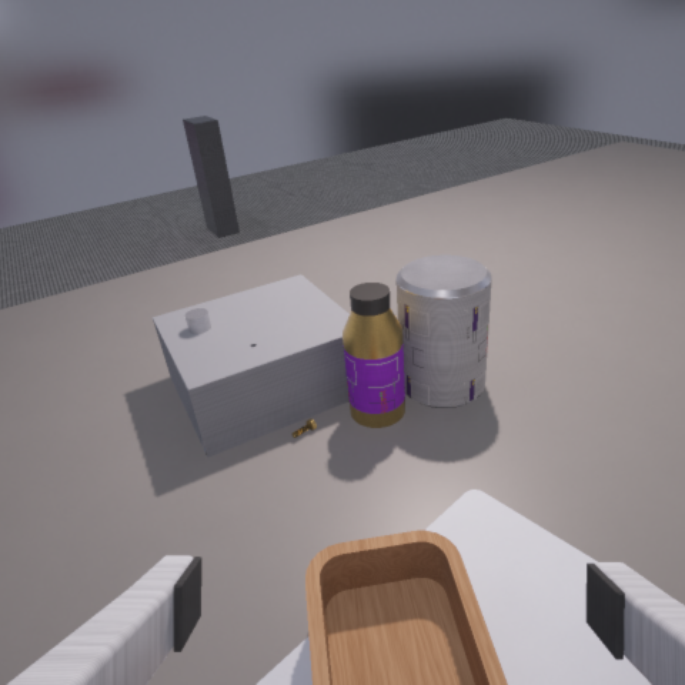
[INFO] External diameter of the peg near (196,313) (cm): 1.9 cm
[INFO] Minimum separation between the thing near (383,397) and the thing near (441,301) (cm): 0.5 cm
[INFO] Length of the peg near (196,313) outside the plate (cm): 1.5 cm
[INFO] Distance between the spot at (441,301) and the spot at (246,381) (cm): 15.9 cm
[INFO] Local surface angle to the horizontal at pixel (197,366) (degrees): 0 degrees
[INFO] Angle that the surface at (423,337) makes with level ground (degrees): 90 degrees
